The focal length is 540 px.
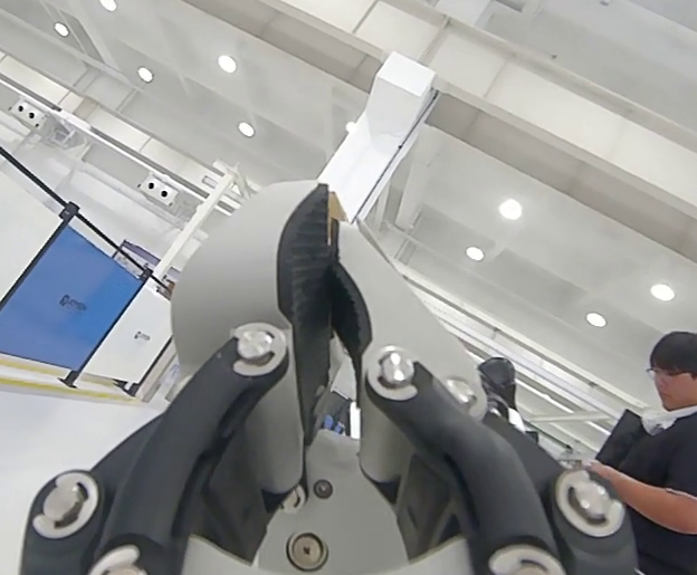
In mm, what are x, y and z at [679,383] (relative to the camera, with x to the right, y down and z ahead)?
(943, 274, 1530)

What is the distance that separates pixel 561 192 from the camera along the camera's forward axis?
4.755 metres

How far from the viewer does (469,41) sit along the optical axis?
14.324 ft

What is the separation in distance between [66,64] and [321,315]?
8.554 m

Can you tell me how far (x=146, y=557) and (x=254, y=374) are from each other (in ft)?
0.118

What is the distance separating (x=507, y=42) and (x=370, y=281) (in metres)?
4.910

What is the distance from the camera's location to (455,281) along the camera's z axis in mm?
7115

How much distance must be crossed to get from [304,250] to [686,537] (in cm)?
157.7

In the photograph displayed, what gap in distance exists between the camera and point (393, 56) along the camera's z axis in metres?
4.203

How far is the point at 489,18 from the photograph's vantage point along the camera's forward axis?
445.6 cm

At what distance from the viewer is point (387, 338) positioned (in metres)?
0.112

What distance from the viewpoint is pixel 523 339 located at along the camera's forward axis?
6.971 metres

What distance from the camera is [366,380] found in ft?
0.342

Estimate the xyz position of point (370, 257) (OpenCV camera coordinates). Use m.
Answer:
(0.005, -0.008, 0.135)

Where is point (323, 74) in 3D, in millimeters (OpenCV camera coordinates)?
(-248, -2080, 5044)

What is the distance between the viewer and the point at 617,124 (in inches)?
167.76

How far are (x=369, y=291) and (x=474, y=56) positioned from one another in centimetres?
476.2
